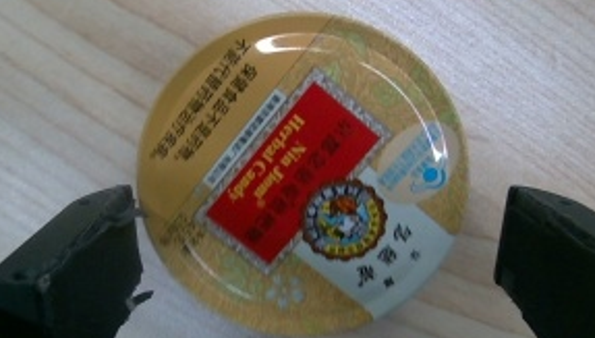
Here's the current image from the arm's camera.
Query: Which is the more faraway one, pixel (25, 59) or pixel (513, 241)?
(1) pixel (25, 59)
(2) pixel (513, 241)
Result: (1) pixel (25, 59)
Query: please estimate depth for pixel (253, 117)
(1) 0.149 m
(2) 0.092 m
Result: (2) 0.092 m
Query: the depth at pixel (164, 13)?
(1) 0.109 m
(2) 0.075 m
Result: (1) 0.109 m
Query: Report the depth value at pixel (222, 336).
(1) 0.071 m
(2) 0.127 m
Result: (2) 0.127 m
